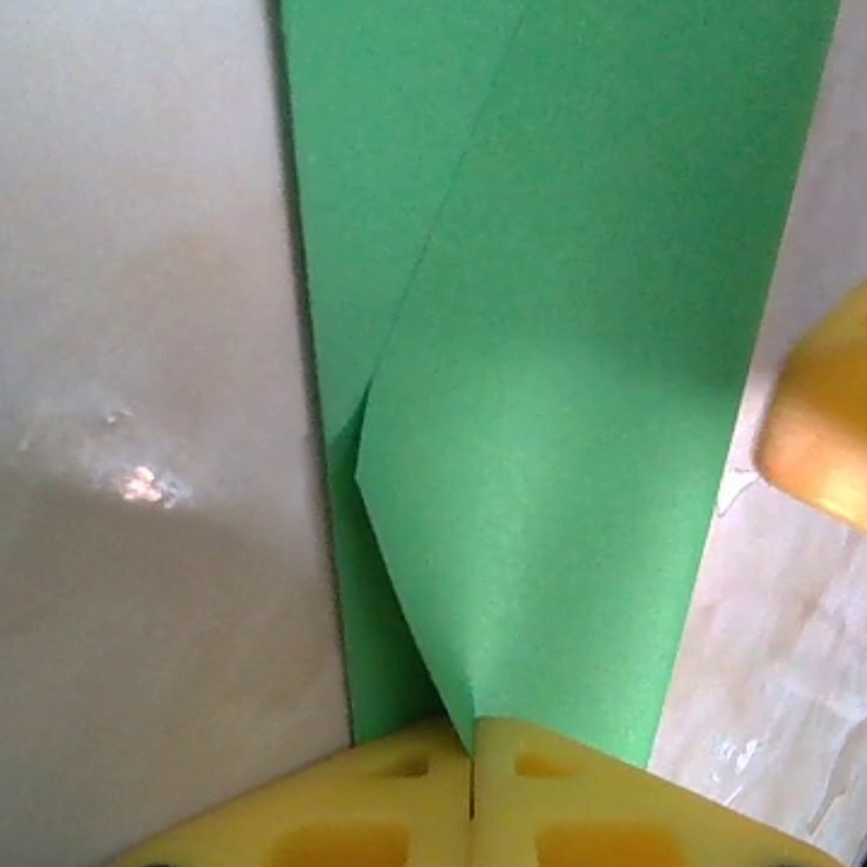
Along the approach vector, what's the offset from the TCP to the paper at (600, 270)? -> Approx. 0.017 m.
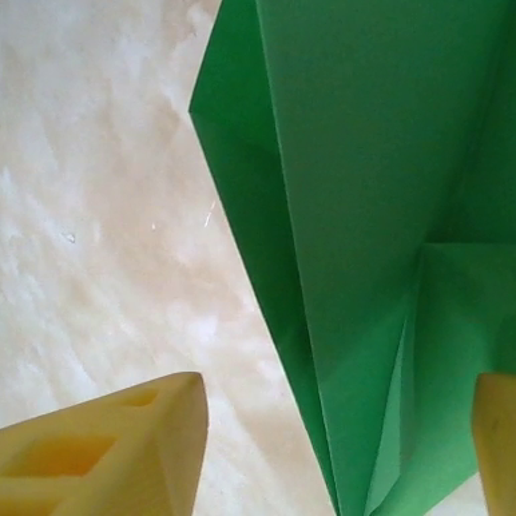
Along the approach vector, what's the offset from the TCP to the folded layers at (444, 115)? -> Approx. 0.018 m.
